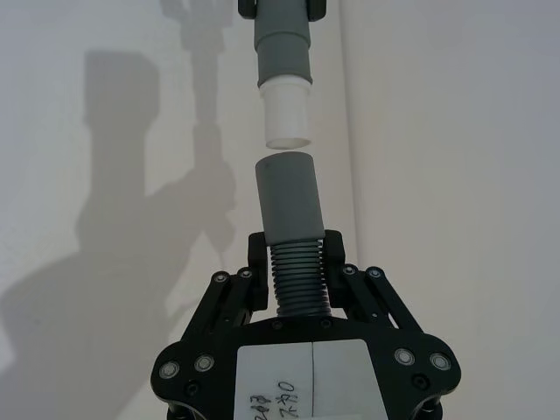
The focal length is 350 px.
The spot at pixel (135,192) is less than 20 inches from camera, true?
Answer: yep
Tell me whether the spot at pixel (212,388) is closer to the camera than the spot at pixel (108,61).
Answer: yep
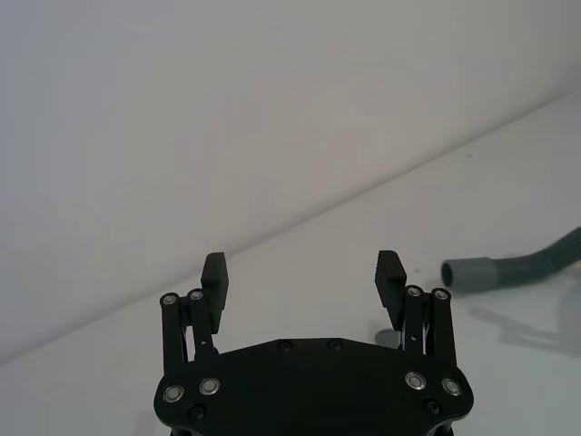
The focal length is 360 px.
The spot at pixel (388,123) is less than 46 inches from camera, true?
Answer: yep
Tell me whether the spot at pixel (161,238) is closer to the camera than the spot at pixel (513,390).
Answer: nope
